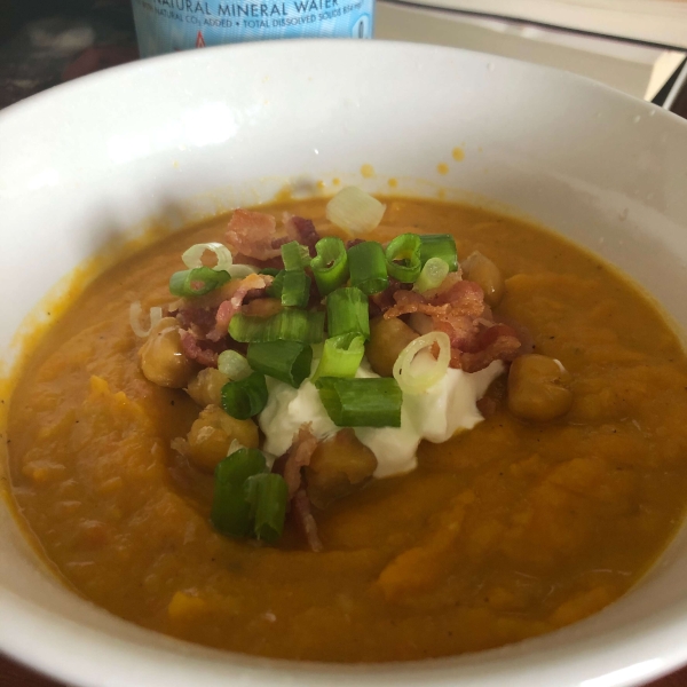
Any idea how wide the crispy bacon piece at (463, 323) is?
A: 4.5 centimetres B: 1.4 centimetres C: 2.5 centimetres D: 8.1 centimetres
B
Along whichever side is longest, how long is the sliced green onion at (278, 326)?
1.6 centimetres
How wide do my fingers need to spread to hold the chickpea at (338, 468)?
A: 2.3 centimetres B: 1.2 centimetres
B
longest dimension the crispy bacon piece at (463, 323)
2.4 centimetres
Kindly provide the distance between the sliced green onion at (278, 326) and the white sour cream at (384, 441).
2.6 centimetres
